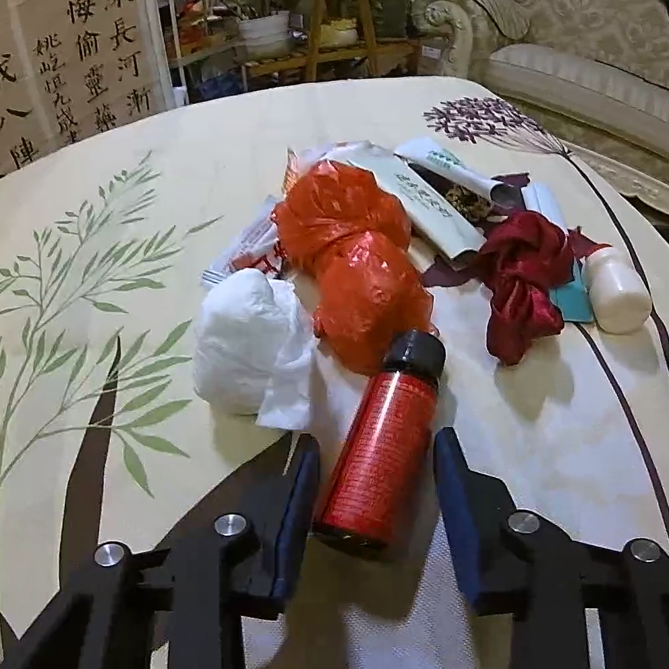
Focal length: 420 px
Which image half, left or right, should the arm drop a lid in so it shares a side with the white bottle at <617, 289>?
Right.
A cursor meant for the black cap at <415, 353> was placed on the white bottle at <617, 289> by mistake. Which direction, as seen in this photo, corrects it: right or left?
Left.
